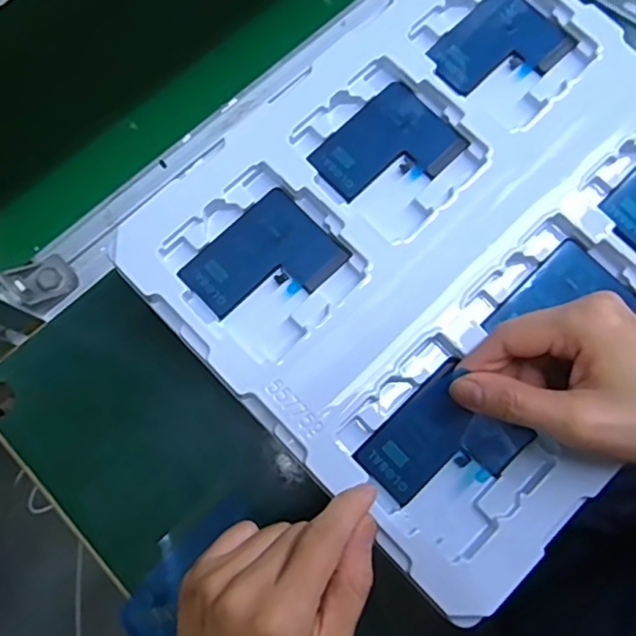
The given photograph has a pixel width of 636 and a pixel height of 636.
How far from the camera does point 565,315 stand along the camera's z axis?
26.9 centimetres

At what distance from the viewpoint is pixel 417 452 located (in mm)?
315

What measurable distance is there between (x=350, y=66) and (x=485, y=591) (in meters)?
0.300

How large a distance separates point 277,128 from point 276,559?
0.767 ft

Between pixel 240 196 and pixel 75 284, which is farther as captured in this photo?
pixel 75 284

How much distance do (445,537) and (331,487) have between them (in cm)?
6.6

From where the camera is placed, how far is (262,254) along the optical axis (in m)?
0.336

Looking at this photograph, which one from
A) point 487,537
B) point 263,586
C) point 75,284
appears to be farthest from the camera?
point 75,284

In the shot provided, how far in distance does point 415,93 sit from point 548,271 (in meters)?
0.133

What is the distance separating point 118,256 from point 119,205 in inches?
4.09

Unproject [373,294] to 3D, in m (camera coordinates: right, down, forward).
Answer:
(0.031, -0.013, 0.326)

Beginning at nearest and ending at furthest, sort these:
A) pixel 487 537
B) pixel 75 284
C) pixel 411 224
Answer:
1. pixel 487 537
2. pixel 411 224
3. pixel 75 284

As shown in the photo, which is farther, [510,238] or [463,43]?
[463,43]

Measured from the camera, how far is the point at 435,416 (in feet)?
1.047

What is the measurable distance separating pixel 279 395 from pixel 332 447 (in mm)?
39

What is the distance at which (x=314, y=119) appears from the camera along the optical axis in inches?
13.74

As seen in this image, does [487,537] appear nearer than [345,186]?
Yes

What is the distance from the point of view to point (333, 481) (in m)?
0.302

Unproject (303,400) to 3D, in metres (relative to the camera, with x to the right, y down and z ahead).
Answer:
(-0.008, 0.044, 0.313)

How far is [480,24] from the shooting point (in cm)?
36.8

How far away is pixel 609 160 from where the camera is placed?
0.346 meters

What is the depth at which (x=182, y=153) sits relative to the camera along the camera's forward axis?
418 mm

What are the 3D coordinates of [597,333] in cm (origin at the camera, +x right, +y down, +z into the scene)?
(12.3, 0.7, 26.0)
